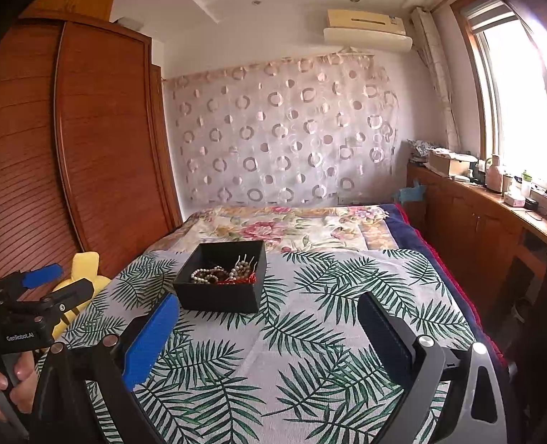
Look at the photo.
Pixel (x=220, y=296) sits 29 centimeters from the camera.
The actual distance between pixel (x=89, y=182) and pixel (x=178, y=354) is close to 95 centimeters.
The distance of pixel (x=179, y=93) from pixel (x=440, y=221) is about 273 centimeters.
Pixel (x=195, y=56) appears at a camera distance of 176 centimeters.
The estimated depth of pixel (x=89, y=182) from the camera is 74 centimeters.
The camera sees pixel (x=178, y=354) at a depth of 23 centimeters.
